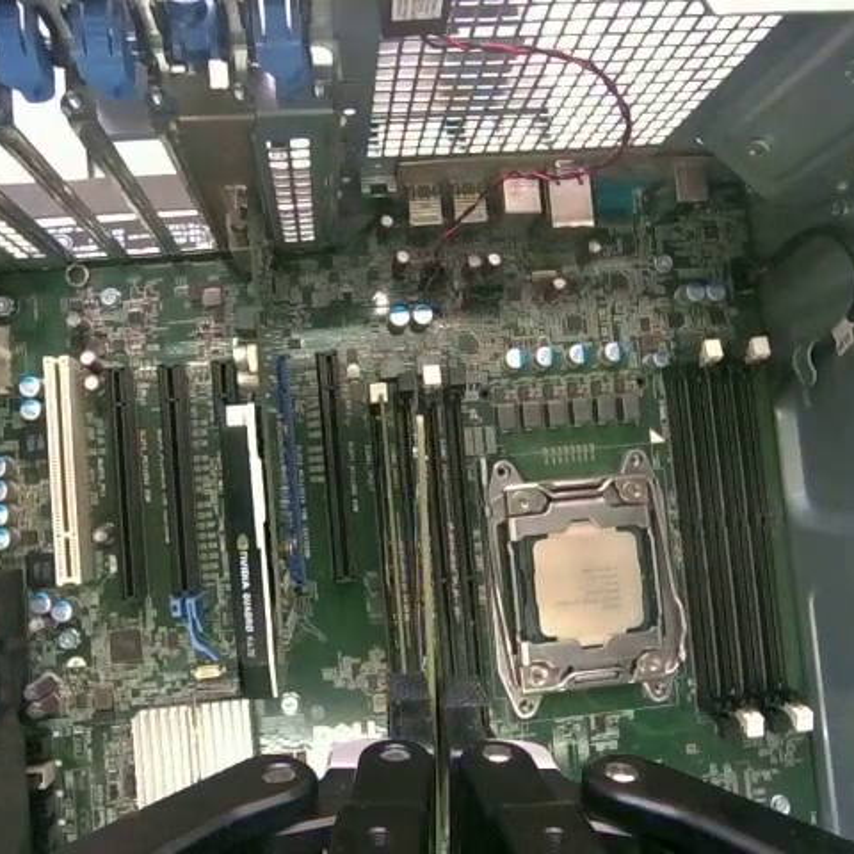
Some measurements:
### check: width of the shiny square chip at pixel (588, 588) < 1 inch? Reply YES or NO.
NO

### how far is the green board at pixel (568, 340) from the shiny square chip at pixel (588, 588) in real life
about 4.0 inches

